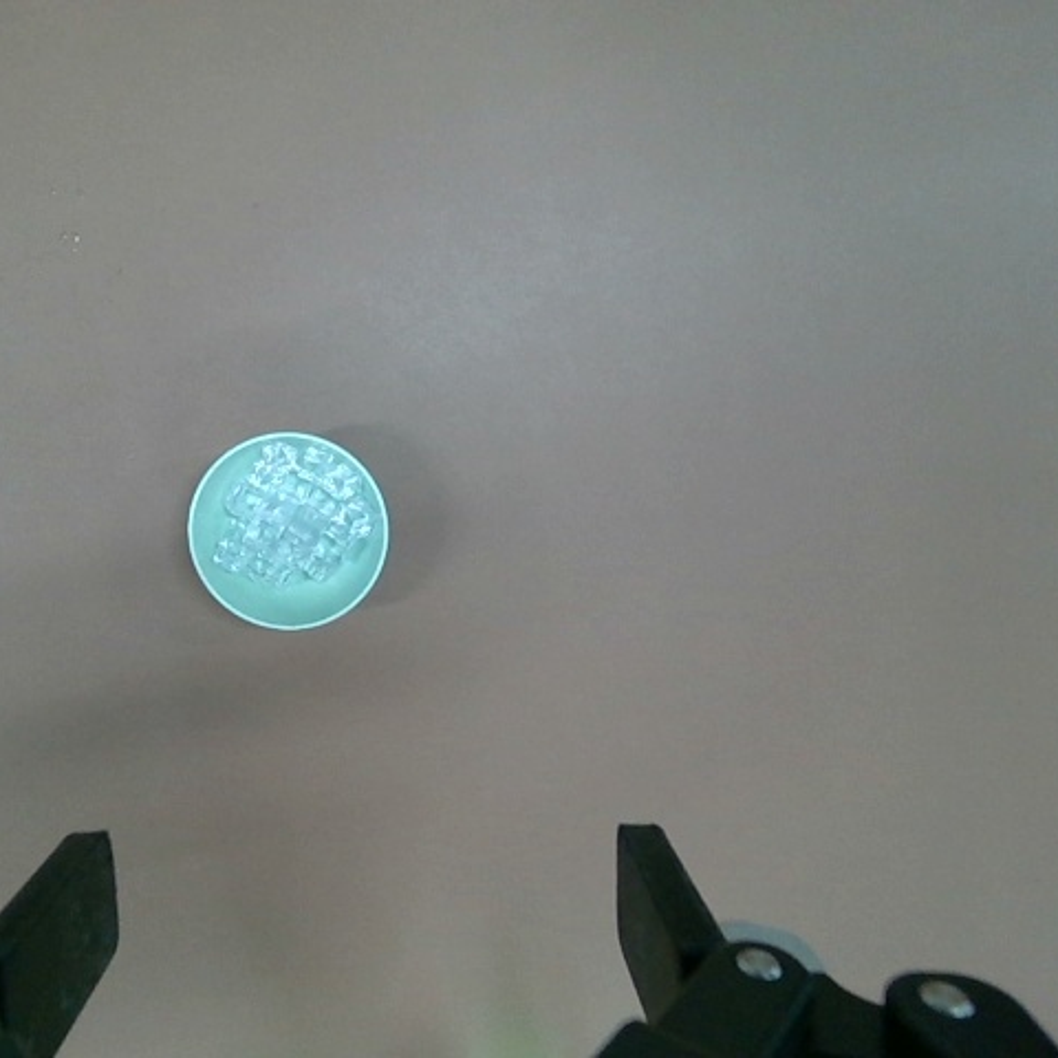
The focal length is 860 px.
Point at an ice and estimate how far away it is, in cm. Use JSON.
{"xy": [287, 516], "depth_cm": 60.0}
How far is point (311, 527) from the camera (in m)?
0.603
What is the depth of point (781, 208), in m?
0.604
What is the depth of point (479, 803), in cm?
66.5
